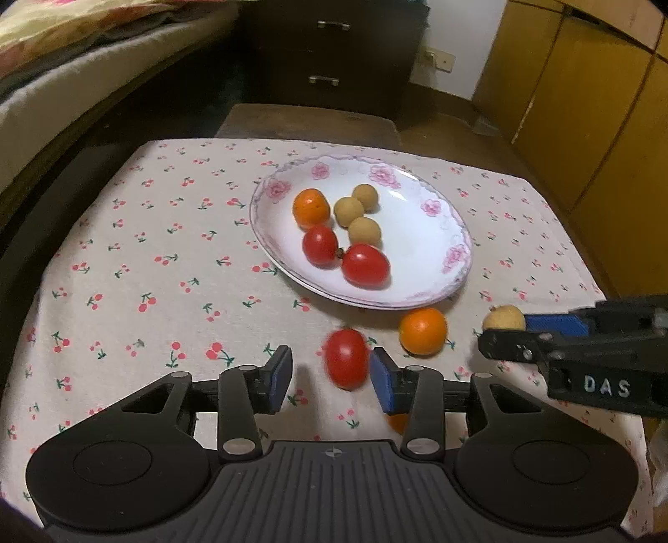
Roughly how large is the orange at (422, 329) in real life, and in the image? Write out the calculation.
Actual size ≈ 3.4 cm
Opposite edges: (422, 308), (422, 358)
Size in the image = 358 - 308 = 50 px
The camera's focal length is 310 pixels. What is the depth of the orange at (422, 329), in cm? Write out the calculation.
Distance from the camera = focal length × actual size / size in the image = 310 × 3.4 / 50 = 21.1 cm
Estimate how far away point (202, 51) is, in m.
0.500
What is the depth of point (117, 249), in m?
0.219
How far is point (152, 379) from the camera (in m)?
0.167
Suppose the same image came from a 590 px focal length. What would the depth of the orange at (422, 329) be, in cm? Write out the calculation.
Distance from the camera = focal length × actual size / size in the image = 590 × 3.4 / 50 = 40.1 cm
